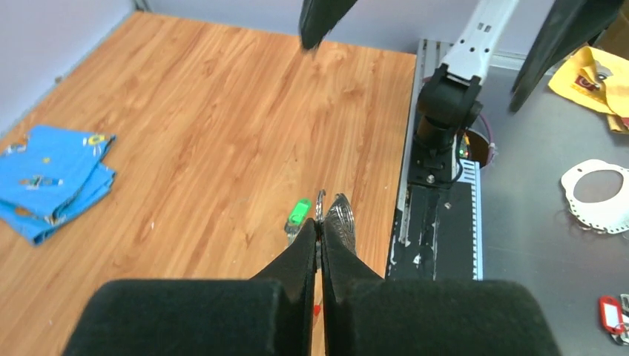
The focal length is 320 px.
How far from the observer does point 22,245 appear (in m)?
0.463

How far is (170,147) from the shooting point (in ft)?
1.855

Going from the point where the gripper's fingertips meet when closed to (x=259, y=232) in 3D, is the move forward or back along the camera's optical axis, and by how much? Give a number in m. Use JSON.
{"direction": "forward", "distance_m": 0.330}

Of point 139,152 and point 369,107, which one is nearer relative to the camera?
point 139,152

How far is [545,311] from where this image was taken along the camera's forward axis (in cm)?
42.0

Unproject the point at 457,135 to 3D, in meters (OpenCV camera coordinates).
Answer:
(0.249, -0.084, 0.580)

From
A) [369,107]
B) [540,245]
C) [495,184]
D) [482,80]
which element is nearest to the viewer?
[482,80]

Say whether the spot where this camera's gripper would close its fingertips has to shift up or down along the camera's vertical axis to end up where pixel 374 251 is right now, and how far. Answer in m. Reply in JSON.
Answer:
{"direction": "down", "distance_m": 0.084}

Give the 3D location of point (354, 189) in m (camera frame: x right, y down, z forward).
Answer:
(0.055, 0.013, 0.522)

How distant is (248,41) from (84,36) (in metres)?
0.366

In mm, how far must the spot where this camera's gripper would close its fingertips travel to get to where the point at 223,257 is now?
349

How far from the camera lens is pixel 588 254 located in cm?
46.3

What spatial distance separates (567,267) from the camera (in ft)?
1.485

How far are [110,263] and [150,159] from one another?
18.4 centimetres

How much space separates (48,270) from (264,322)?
56.7 centimetres

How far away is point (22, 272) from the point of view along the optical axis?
0.442 metres

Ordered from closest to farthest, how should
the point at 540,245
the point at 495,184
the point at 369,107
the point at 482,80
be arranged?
the point at 482,80 → the point at 540,245 → the point at 495,184 → the point at 369,107

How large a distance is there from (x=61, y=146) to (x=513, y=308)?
699 millimetres

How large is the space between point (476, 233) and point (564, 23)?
448 mm

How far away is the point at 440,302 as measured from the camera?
1.30 inches

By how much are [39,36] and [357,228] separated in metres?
0.719

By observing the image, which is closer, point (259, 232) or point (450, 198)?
point (259, 232)

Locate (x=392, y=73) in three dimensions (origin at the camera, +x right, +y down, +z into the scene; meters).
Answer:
(0.155, -0.231, 0.681)

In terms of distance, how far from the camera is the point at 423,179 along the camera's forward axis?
1.723ft

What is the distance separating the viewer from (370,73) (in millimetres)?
680

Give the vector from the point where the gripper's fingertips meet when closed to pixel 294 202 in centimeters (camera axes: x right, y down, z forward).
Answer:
(-3.9, 1.4, 35.9)

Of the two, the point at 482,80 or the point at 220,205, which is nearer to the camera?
the point at 482,80
